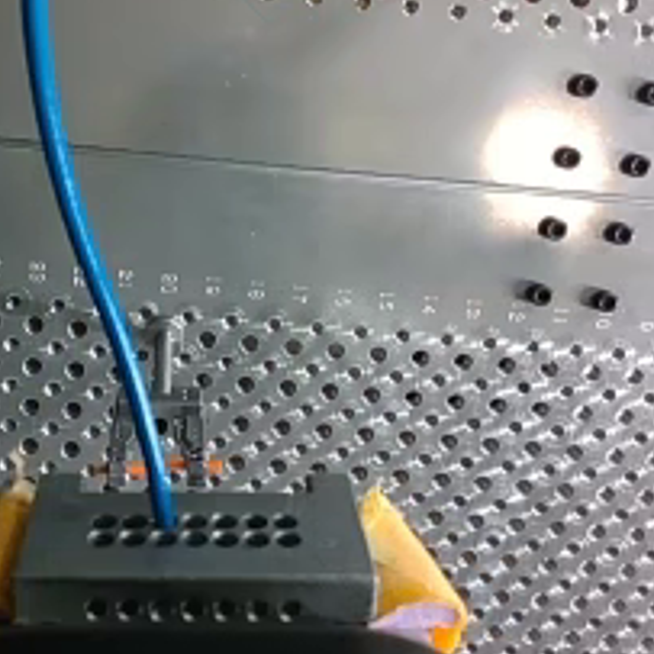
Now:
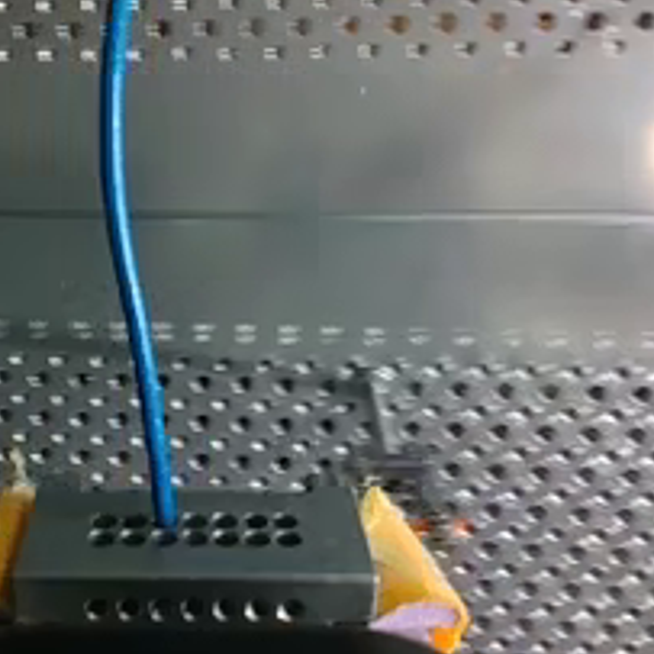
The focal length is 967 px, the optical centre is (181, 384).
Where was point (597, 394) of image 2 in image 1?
[379, 356]
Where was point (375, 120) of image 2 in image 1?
[177, 59]
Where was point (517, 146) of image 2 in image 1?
[315, 100]
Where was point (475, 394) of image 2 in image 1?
[265, 349]
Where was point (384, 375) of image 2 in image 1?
[177, 324]
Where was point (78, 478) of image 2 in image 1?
out of view
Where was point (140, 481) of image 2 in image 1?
out of view
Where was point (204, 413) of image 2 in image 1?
out of view
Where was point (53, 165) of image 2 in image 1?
out of view
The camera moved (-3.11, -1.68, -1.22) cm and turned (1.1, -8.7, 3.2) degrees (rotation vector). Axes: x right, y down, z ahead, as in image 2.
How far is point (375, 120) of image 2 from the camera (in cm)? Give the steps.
In image 1: (177, 59)
Lens distortion: small
Without the rotation = (177, 59) rotated by (-1.1, 8.7, -3.2) degrees = (307, 73)
Parallax in x = 307 - 375 = -68 px
Pixels from centre = 307 - 181 = 126 px
Depth = (focal length · move right - pixels from centre · move ahead) / parallax = (967 · (-3.11) - 126 · (-1.22)) / (-68) = (-3007.37 - (-153.72)) / (-68) = -2853.65 / (-68) = 42.0 cm
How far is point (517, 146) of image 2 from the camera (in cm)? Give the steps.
In image 1: (315, 100)
Lens distortion: small
Without the rotation = (315, 100) rotated by (-1.1, 8.7, -3.2) degrees = (452, 100)
Parallax in x = 452 - 517 = -65 px
Pixels from centre = 452 - 181 = 271 px
Depth = (focal length · move right - pixels from centre · move ahead) / parallax = (967 · (-3.11) - 271 · (-1.22)) / (-65) = (-3007.37 - (-330.62)) / (-65) = -2676.75 / (-65) = 41.2 cm
